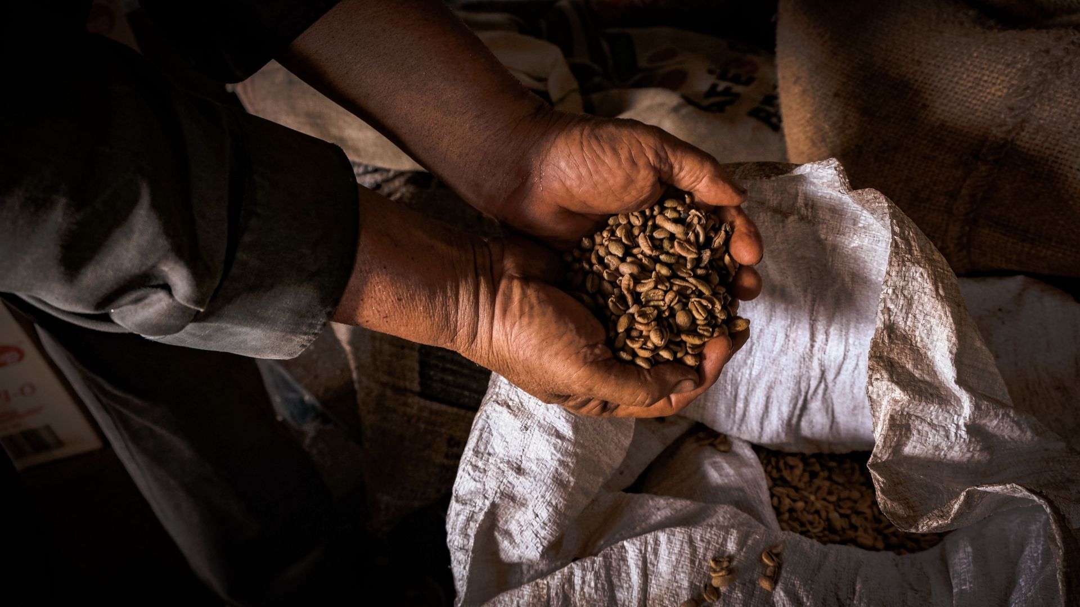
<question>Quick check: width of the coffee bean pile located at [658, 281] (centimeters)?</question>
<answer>It's about 11.1 cm across.</answer>
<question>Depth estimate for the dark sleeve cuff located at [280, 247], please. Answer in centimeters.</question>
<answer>Around 39.2 cm.</answer>
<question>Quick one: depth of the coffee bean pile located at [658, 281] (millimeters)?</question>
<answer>I'd estimate 498 mm.</answer>
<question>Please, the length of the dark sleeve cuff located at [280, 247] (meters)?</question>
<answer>About 0.121 m, I think.</answer>
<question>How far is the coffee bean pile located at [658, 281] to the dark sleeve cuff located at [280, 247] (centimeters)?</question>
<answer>23.9 cm</answer>
